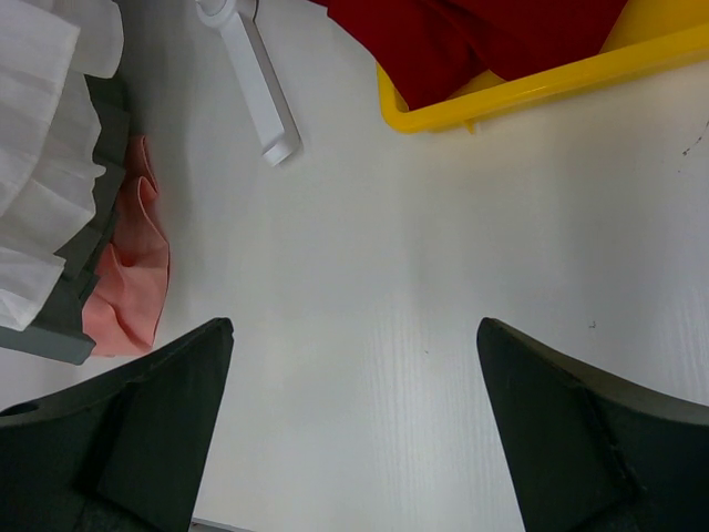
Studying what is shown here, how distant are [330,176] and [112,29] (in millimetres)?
212

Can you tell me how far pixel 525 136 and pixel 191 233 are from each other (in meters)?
0.34

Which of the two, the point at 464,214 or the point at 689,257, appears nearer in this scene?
the point at 689,257

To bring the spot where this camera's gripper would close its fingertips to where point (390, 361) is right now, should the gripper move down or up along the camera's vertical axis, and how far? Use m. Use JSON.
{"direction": "down", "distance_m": 0.055}

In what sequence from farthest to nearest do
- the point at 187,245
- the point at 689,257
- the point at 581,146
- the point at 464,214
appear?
the point at 187,245, the point at 464,214, the point at 581,146, the point at 689,257

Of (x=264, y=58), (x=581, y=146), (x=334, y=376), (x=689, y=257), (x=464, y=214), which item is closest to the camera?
(x=689, y=257)

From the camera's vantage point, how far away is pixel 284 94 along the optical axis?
1.345 feet

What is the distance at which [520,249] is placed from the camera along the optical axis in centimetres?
31.0

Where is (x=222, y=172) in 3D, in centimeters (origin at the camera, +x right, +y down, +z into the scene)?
(-14.0, -10.1, 44.4)

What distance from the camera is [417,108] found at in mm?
300

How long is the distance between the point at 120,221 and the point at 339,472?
1.206ft

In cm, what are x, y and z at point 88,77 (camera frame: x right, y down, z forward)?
(-29.1, -20.8, 46.1)

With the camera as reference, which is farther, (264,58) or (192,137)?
(192,137)

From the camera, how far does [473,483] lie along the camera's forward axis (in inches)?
12.63

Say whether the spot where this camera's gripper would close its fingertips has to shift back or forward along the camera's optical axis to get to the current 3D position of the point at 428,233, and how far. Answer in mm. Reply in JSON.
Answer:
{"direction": "forward", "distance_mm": 193}

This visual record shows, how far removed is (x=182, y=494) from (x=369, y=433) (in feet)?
0.89

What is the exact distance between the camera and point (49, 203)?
1.017 ft

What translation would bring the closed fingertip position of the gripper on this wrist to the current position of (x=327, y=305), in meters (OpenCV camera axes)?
(-0.026, 0.011, 0.234)

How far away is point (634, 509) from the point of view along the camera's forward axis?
0.07 metres

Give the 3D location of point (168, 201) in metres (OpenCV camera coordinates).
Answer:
(-0.211, -0.077, 0.480)

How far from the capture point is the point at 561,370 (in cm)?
9.5

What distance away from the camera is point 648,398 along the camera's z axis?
79mm

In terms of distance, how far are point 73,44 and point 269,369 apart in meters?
0.30

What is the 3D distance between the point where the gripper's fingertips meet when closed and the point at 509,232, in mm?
204

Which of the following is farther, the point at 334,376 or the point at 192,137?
the point at 192,137

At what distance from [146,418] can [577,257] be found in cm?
28.3

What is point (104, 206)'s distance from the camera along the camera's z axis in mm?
430
